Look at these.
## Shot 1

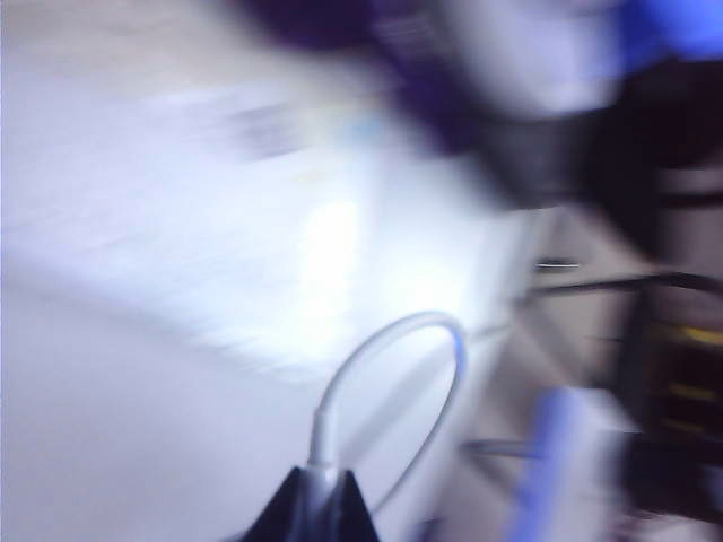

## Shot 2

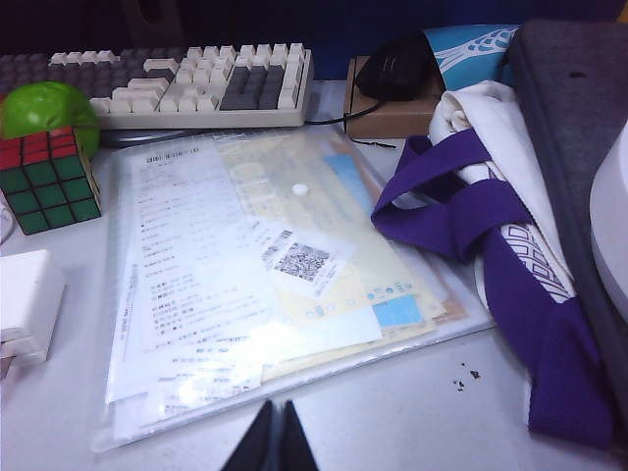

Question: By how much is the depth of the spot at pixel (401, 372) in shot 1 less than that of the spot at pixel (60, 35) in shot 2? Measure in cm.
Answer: 22.9 centimeters

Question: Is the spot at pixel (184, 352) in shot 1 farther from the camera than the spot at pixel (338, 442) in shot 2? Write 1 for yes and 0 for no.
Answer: 1

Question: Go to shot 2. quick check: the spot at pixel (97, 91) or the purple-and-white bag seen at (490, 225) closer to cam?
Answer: The purple-and-white bag seen at (490, 225)

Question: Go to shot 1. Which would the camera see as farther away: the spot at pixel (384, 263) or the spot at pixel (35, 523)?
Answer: The spot at pixel (384, 263)

